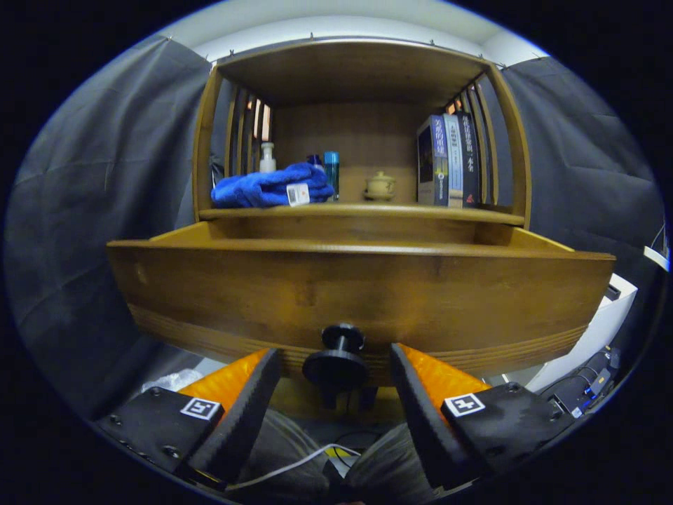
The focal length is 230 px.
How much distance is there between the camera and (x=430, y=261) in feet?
0.394

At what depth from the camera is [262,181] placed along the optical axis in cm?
30.8

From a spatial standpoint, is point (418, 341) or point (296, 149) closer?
point (418, 341)

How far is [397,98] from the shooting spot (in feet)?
1.818

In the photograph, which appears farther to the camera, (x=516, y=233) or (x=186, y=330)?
(x=516, y=233)

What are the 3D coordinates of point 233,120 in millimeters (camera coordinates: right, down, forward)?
(-240, -362, 416)

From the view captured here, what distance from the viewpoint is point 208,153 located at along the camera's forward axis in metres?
0.357

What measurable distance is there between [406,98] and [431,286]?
2.435 feet

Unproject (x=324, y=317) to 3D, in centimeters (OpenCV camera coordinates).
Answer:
(-0.7, 4.8, 14.2)

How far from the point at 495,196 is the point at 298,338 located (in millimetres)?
471

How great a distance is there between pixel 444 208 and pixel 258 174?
29.3cm

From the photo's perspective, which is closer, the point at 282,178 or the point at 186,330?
the point at 186,330

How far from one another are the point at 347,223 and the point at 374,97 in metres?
0.555

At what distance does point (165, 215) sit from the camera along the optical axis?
90.0cm

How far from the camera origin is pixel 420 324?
13.6cm

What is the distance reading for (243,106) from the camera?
0.432 m

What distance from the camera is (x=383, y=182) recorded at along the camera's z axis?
57.8cm

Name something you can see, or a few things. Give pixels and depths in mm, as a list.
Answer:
- rumpled blue towel (270,187): 328 mm
- small lidded ceramic pot (378,185): 585 mm
- drawer (357,298): 134 mm
- tabletop (364,210): 331 mm
